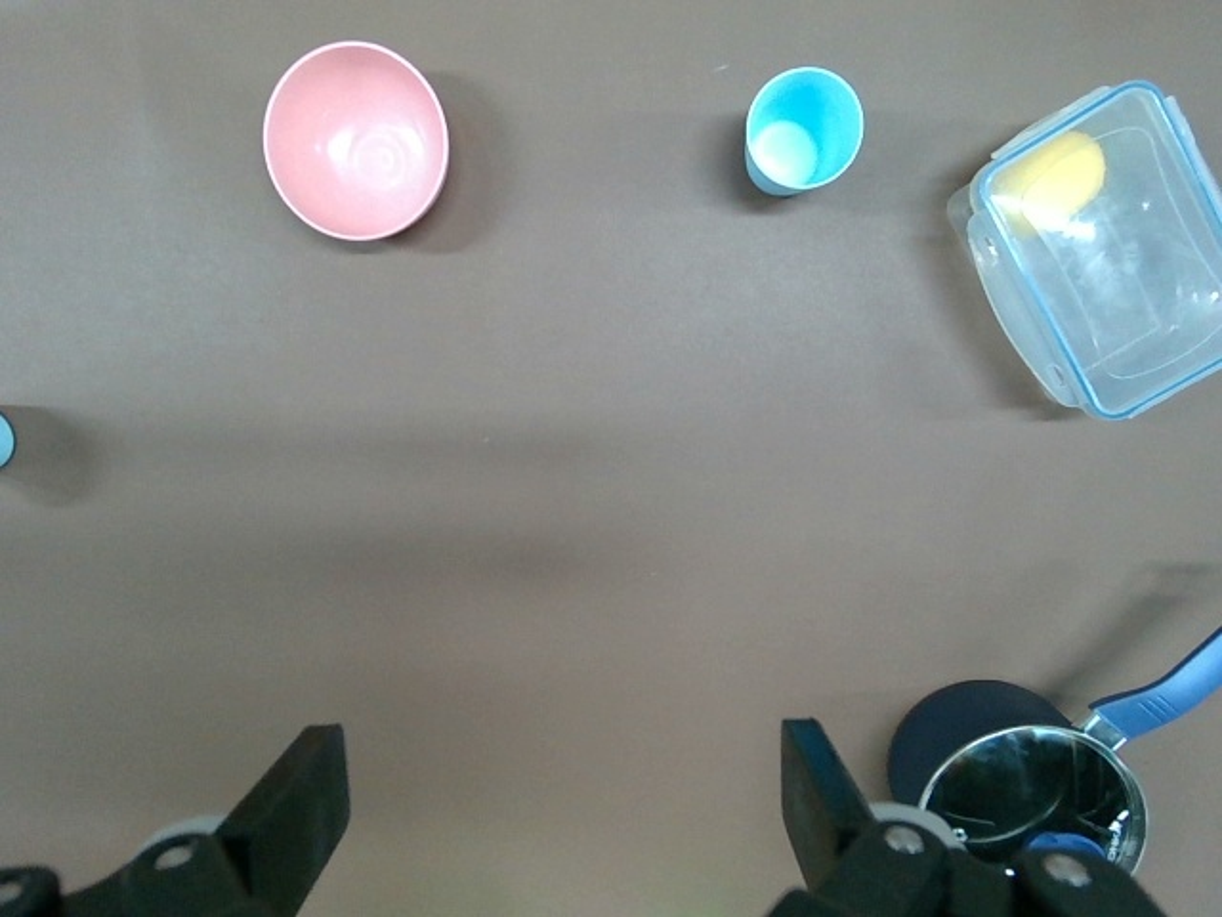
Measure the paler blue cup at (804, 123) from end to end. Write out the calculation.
Real span ~ 8.8 cm
Opposite edges: (804, 67), (804, 190)
Span in pixels = 190 - 67 = 123 px
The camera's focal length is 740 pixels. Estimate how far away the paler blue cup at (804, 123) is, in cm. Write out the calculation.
Depth = focal length * real span / span in pixels = 740 * 8.8 / 123 = 52.9 cm
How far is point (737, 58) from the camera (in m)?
0.550
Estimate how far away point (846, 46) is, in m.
0.545
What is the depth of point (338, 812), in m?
0.144
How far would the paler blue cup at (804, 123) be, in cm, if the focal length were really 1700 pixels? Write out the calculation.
Depth = focal length * real span / span in pixels = 1700 * 8.8 / 123 = 121.6 cm
